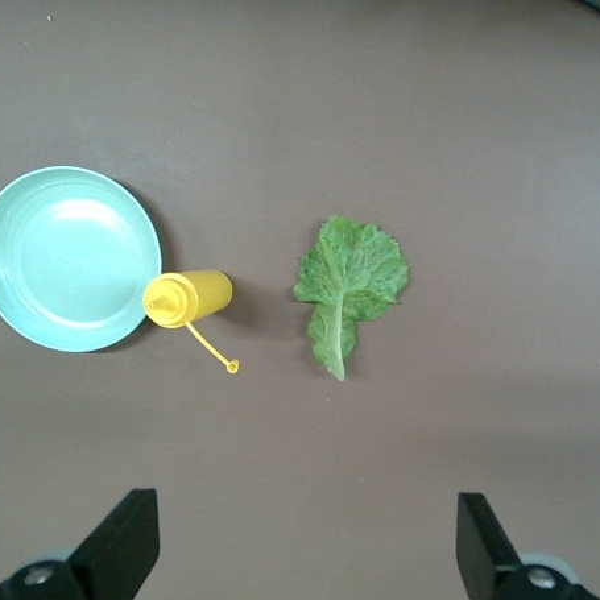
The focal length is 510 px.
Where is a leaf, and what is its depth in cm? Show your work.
Position in the image: (352, 273)
Opposite edges: (310, 335), (382, 231)
Size in the image = √((382 − 310)² + (335 − 231)²) = 126 px
Physical size ≈ 13.7 cm
Depth = focal length × physical size ÷ size in the image = 510 × 13.7 ÷ 126 = 55.5 cm
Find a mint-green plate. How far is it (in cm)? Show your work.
Position in the image: (69, 251)
Opposite edges: (37, 343), (97, 173)
Size in the image = √((97 − 37)² + (343 − 173)²) = 180 px
Physical size ≈ 19.9 cm
Depth = focal length × physical size ÷ size in the image = 510 × 19.9 ÷ 180 = 56.4 cm
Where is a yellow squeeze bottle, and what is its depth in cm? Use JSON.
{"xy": [177, 297], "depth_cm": 42.1}
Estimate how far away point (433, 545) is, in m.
0.610
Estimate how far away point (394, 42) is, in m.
0.536
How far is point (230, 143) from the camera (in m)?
0.551
